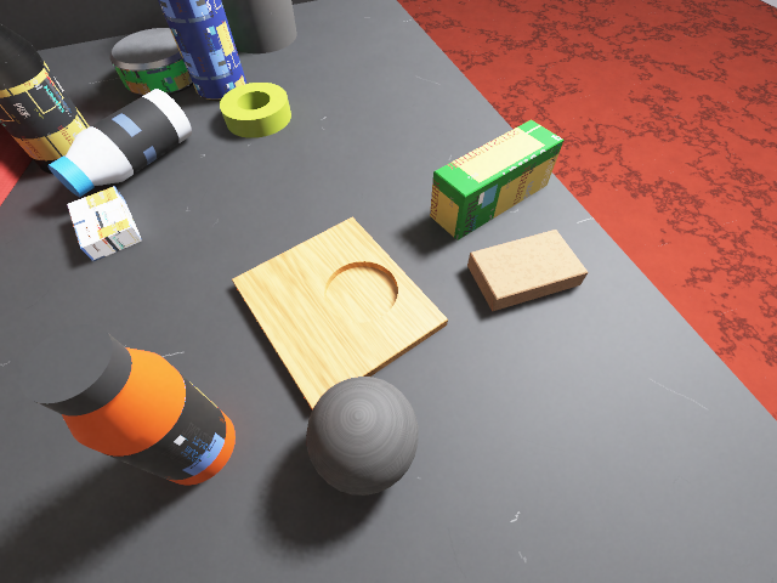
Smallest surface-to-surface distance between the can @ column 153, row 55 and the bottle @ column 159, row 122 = 57 millimetres
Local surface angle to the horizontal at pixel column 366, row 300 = 0 degrees
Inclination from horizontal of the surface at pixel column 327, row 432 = 34 degrees
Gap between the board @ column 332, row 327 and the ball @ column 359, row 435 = 12 millimetres
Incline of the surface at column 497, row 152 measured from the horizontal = 0 degrees
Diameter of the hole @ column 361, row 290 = 51 millimetres
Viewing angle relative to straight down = 34 degrees
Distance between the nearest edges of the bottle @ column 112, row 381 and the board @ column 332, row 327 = 42 millimetres
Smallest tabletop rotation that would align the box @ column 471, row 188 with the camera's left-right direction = 36 degrees
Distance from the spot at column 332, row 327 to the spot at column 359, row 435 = 98 millimetres
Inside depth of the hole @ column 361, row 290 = 6 millimetres
